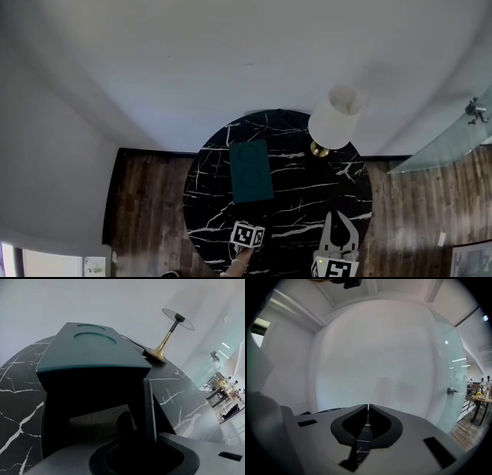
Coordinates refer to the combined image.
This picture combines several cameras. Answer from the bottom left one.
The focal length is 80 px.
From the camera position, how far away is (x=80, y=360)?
9.3cm

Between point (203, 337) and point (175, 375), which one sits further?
point (203, 337)

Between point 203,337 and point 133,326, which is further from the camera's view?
point 203,337

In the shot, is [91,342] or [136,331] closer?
[91,342]

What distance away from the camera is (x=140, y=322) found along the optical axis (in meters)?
0.438

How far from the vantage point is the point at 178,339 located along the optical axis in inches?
21.39

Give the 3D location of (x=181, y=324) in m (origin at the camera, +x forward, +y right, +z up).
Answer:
(0.440, 0.389, 0.400)

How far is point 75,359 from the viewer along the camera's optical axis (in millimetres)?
91

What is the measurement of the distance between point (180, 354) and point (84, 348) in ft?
2.707

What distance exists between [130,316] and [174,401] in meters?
0.477

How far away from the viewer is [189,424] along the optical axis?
133 millimetres

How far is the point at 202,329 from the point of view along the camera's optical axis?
47.2 cm

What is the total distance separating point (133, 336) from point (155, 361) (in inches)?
9.99

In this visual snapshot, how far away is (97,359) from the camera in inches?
4.05

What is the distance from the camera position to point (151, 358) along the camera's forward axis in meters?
0.344

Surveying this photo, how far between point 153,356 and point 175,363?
563mm

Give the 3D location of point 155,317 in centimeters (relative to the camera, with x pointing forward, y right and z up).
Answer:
(42.1, 17.6, 37.3)

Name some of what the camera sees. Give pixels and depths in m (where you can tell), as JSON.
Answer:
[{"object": "remote control", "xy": [149, 407]}, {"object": "container", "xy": [93, 352], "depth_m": 0.115}, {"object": "brass stem", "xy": [164, 343], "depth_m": 0.341}]
